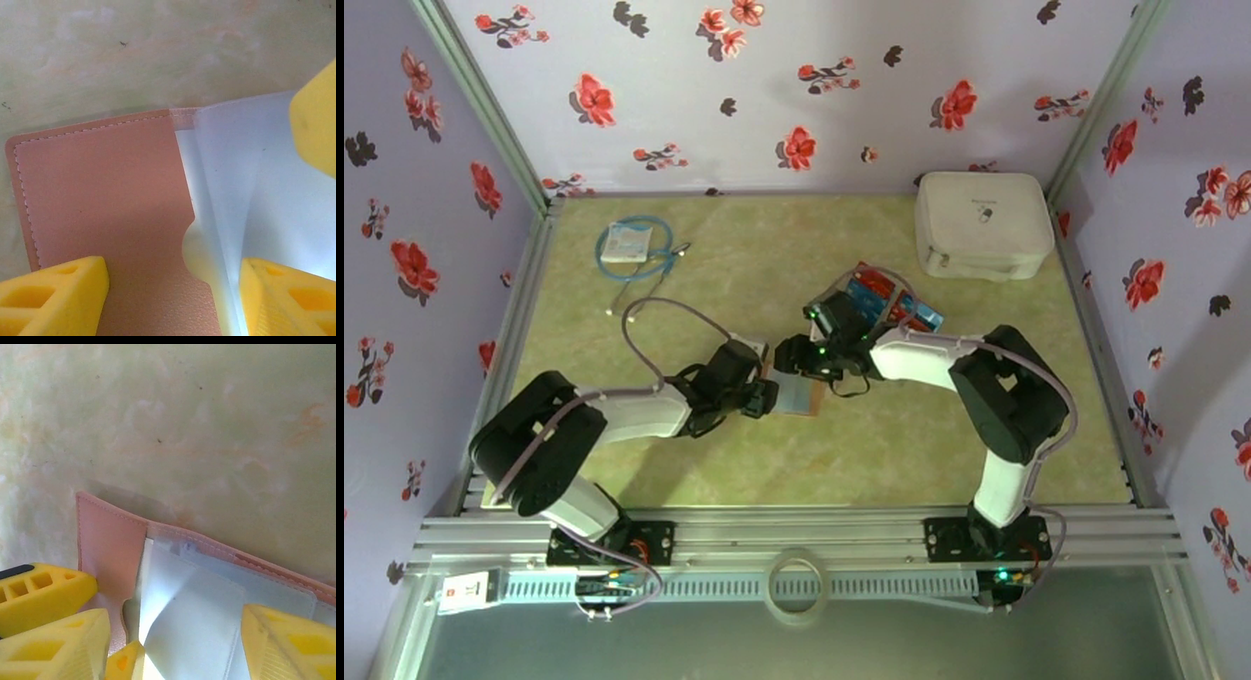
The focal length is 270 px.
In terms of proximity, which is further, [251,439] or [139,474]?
[139,474]

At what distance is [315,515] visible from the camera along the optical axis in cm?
9.4

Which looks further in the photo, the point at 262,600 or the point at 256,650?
the point at 262,600

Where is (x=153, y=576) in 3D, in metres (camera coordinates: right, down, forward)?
(-0.008, 0.033, 0.141)

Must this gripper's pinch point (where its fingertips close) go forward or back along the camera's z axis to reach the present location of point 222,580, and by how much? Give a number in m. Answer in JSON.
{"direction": "forward", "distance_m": 0.024}

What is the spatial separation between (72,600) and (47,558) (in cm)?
6.4

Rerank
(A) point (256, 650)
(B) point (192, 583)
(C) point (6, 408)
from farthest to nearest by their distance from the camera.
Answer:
(C) point (6, 408) > (B) point (192, 583) > (A) point (256, 650)

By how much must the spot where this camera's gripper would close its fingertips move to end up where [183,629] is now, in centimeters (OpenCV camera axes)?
(0.5, 2.0, 3.8)

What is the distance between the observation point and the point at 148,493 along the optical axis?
139 millimetres

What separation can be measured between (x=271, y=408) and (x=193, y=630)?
101 mm

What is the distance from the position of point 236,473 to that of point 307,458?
1.04 inches

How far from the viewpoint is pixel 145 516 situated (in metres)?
0.142

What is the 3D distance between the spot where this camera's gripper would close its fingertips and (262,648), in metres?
0.030

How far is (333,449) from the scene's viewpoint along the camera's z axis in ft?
0.292

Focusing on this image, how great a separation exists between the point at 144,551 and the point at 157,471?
0.042 metres

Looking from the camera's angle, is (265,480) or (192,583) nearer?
(265,480)

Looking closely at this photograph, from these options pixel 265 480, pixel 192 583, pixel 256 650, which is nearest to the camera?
pixel 256 650

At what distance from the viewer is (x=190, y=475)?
123 mm

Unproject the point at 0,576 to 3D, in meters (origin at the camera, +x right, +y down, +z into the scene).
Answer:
(-0.092, 0.035, 0.148)

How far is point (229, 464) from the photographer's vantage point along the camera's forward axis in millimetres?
112

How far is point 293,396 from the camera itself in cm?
9.5

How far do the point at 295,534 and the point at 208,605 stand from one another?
4.9 centimetres

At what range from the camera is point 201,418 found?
11.7 cm

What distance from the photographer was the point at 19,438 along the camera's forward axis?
0.703ft

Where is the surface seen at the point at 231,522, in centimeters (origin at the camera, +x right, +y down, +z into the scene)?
(2.6, 0.5, 11.4)

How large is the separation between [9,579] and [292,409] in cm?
15.7

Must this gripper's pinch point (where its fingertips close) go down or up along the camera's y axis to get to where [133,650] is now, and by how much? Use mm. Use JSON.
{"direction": "down", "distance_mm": 27}
